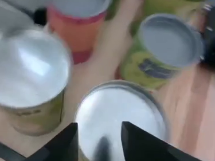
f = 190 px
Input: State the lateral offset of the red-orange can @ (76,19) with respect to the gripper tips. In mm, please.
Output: Left 19 millimetres.
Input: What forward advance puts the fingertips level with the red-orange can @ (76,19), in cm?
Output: ~16.3 centimetres.
